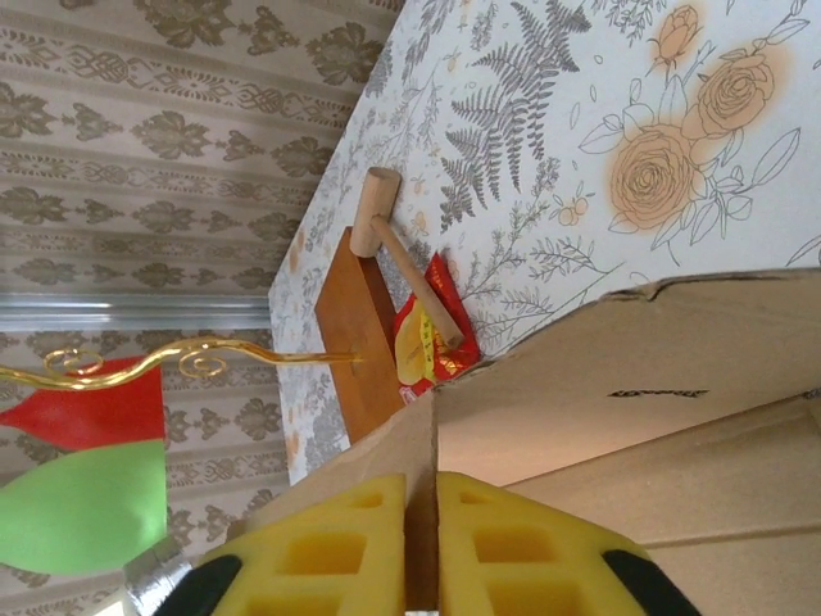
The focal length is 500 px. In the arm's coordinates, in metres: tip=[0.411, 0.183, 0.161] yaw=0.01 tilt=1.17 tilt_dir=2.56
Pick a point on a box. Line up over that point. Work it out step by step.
Box: pixel (648, 371)
Going straight down, the gripper lands at: (816, 433)
Offset right in the image ≈ 0.007 m (as if seen from straight overhead; perspective puts the point's pixel left of the landing spot)
Offset up in the image ≈ 0.022 m
Image right, in the arm's axes = (cos(yaw), sin(yaw)) = (cos(0.01), sin(0.01)) = (1.000, 0.010)
Image up, in the arm's axes = (-sin(yaw), cos(yaw)) = (-0.010, 1.000)
Move = offset right × image right + offset up × image up = 0.007 × (1.000, 0.010) + 0.022 × (-0.010, 1.000) = (0.007, 0.022) m
New position = tip + move = (0.411, 0.183) + (0.007, 0.022) = (0.418, 0.205) m
Distance to move = √(0.007² + 0.022²) = 0.023 m
Lined up already (within 0.02 m)? 0.023 ≥ 0.02, so no
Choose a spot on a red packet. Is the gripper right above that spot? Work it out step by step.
Red packet: pixel (426, 362)
Going straight down, the gripper lands at: (816, 433)
Offset right in the image ≈ -0.199 m
Offset up in the image ≈ 0.023 m
Image right, in the arm's axes = (cos(yaw), sin(yaw)) = (cos(0.01), sin(0.01)) = (1.000, 0.010)
Image up, in the arm's axes = (-sin(yaw), cos(yaw)) = (-0.010, 1.000)
Move = offset right × image right + offset up × image up = -0.199 × (1.000, 0.010) + 0.023 × (-0.010, 1.000) = (-0.199, 0.021) m
New position = tip + move = (0.411, 0.183) + (-0.199, 0.021) = (0.212, 0.204) m
Distance to move = √((-0.199)² + 0.021²) = 0.200 m
Lined up (within 0.02 m)? 0.200 ≥ 0.02, so no
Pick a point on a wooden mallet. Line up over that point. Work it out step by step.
Wooden mallet: pixel (372, 231)
Going straight down, the gripper lands at: (816, 433)
Offset right in the image ≈ -0.292 m
Offset up in the image ≈ 0.131 m
Image right, in the arm's axes = (cos(yaw), sin(yaw)) = (cos(0.01), sin(0.01)) = (1.000, 0.010)
Image up, in the arm's axes = (-sin(yaw), cos(yaw)) = (-0.010, 1.000)
Move = offset right × image right + offset up × image up = -0.292 × (1.000, 0.010) + 0.131 × (-0.010, 1.000) = (-0.293, 0.128) m
New position = tip + move = (0.411, 0.183) + (-0.293, 0.128) = (0.118, 0.311) m
Distance to move = √((-0.293)² + 0.128²) = 0.320 m
Lined up already (within 0.02 m)? 0.320 ≥ 0.02, so no
